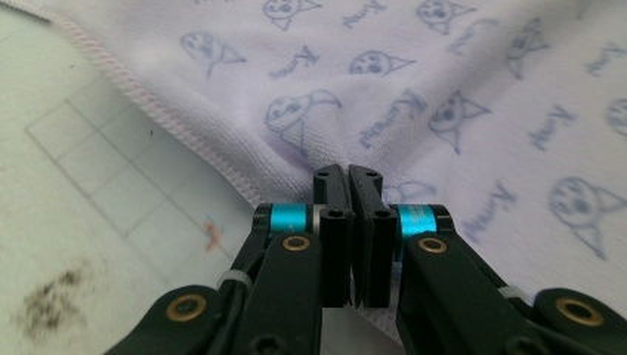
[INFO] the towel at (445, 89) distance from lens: 13.6 centimetres.
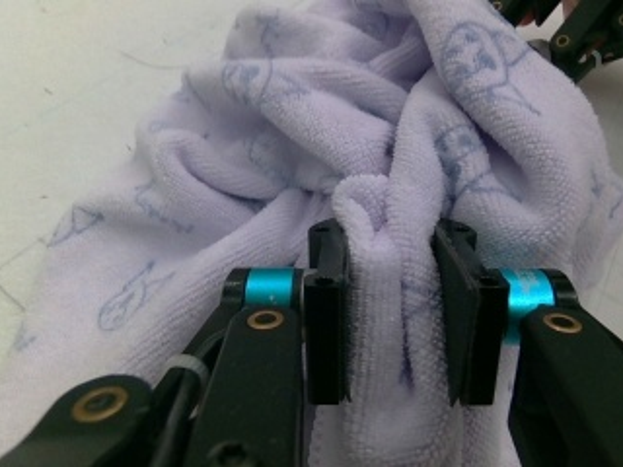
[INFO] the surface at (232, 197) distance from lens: 14.9 centimetres.
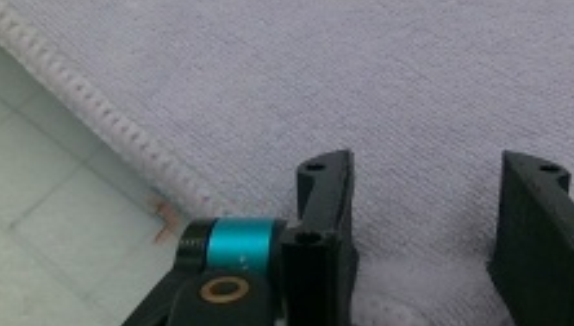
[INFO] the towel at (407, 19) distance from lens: 13.0 centimetres.
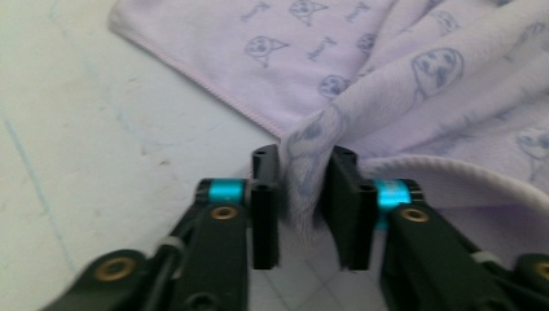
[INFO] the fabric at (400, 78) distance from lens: 12.9 centimetres.
